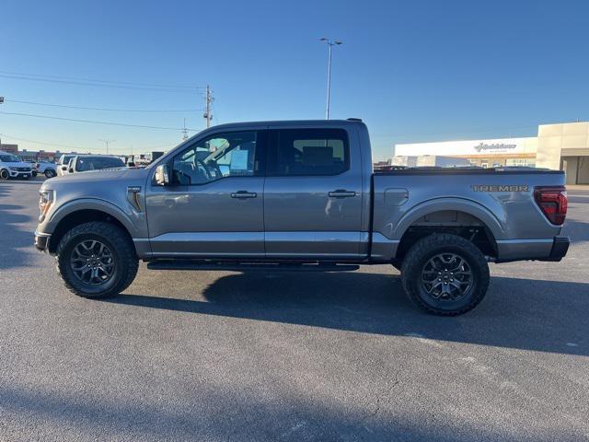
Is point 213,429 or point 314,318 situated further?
point 314,318

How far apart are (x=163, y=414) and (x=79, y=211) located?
3.18 meters

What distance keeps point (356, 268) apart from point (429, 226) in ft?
3.20

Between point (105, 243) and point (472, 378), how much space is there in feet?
13.5

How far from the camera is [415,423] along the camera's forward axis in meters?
2.82

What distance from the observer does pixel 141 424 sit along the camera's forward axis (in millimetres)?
2768

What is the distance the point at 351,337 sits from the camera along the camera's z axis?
4.16 meters

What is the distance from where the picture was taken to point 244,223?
16.0ft

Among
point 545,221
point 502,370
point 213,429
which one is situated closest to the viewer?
point 213,429

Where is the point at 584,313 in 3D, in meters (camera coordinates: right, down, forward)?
(3.35, 1.07, 4.92)

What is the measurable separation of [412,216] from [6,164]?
34281 millimetres

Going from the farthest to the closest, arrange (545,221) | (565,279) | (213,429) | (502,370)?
(565,279)
(545,221)
(502,370)
(213,429)

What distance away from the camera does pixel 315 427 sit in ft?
9.02

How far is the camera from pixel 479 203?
4645mm

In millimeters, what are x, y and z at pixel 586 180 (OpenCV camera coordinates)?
(31119, -4264, 45406)

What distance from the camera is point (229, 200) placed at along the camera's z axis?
485 cm

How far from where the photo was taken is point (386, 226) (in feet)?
15.7

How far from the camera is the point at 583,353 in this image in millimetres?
3893

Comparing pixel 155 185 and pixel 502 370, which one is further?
pixel 155 185

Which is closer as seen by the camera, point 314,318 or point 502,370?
point 502,370

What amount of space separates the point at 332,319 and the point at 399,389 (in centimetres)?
145

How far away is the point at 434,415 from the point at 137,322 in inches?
120

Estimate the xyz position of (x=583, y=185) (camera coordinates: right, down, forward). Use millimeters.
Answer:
(29162, -3581, 43094)
